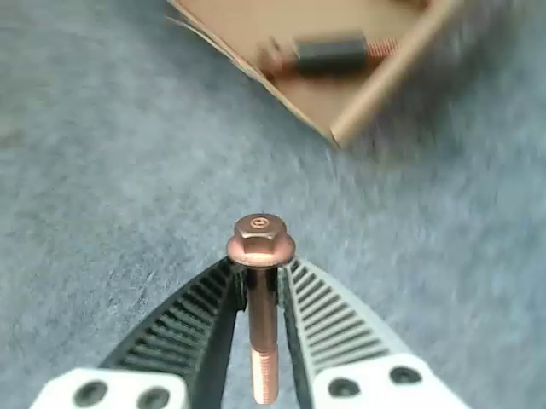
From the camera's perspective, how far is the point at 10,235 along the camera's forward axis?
264mm

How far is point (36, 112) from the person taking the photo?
9.97 inches

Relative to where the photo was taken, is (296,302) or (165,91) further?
(165,91)

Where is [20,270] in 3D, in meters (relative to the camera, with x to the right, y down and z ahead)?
(-0.172, 0.045, 0.263)

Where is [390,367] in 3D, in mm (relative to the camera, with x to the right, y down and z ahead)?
(24, 33, 78)

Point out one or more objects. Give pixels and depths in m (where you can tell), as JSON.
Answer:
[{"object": "bare copper bolt", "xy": [260, 243]}, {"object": "cardboard box", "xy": [388, 81], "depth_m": 0.153}]

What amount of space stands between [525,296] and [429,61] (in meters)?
0.125

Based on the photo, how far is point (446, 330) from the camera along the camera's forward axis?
19.8cm

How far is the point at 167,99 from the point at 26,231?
13.5 cm

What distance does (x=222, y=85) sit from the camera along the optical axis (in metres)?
0.221

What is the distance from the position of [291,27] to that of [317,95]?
3.9cm

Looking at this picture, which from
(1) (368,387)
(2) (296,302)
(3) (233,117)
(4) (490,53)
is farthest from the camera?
(3) (233,117)

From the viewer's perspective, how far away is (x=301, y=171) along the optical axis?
21.3 centimetres

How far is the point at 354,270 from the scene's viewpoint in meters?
0.208

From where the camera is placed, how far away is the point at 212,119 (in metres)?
0.224

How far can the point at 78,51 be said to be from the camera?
0.796ft

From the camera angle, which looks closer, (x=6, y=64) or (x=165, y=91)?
(x=165, y=91)

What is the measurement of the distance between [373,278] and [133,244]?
0.478ft
